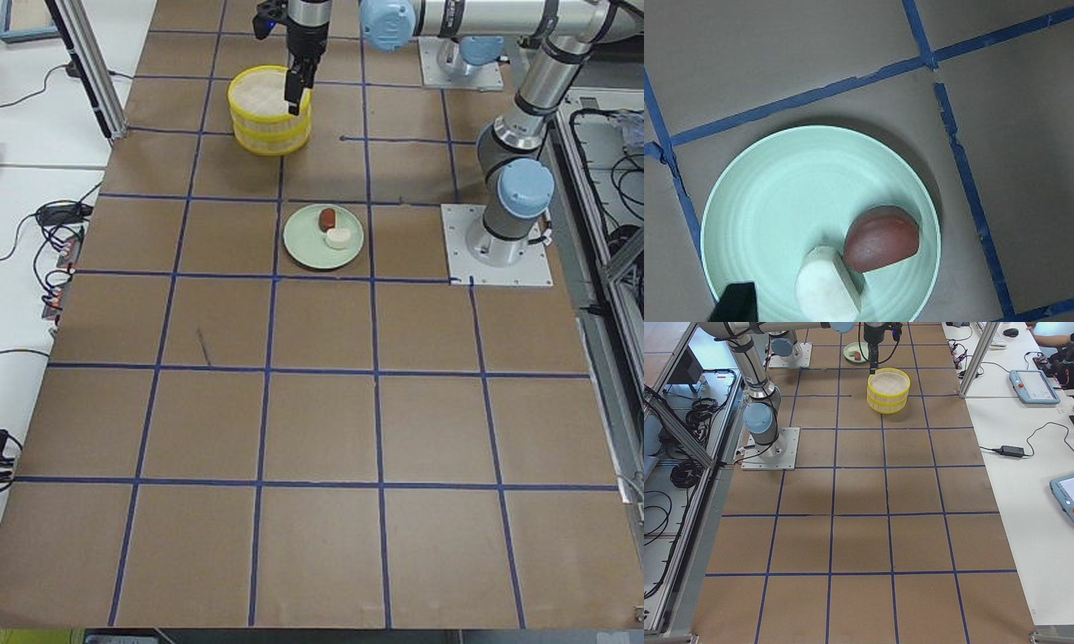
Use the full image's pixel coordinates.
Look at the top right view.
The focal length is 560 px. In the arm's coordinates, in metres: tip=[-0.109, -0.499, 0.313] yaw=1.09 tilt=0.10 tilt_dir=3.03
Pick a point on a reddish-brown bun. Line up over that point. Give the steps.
Reddish-brown bun: pixel (883, 239)
Going straight down, the gripper lands at: (911, 154)
Offset right in the image ≈ -0.024 m
Offset up in the image ≈ -0.063 m
Image right, in the arm's axes = (cos(yaw), sin(yaw)) = (cos(1.09), sin(1.09)) = (0.462, 0.887)
Image up, in the arm's axes = (-sin(yaw), cos(yaw)) = (-0.887, 0.462)
Move = offset right × image right + offset up × image up = -0.024 × (0.462, 0.887) + (-0.063) × (-0.887, 0.462) = (0.045, -0.050) m
Target = tip + move = (-0.109, -0.499) + (0.045, -0.050) = (-0.064, -0.549) m
Length of the move = √(0.045² + (-0.050)²) = 0.067 m
Already lined up (within 0.02 m)? 0.067 ≥ 0.02, so no
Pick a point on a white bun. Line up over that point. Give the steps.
White bun: pixel (830, 290)
Going straight down, the gripper lands at: (911, 154)
Offset right in the image ≈ -0.068 m
Offset up in the image ≈ -0.105 m
Image right, in the arm's axes = (cos(yaw), sin(yaw)) = (cos(1.09), sin(1.09)) = (0.462, 0.887)
Image up, in the arm's axes = (-sin(yaw), cos(yaw)) = (-0.887, 0.462)
Move = offset right × image right + offset up × image up = -0.068 × (0.462, 0.887) + (-0.105) × (-0.887, 0.462) = (0.062, -0.109) m
Target = tip + move = (-0.109, -0.499) + (0.062, -0.109) = (-0.047, -0.608) m
Length of the move = √(0.062² + (-0.109)²) = 0.125 m
Already lined up (within 0.02 m)? 0.125 ≥ 0.02, so no
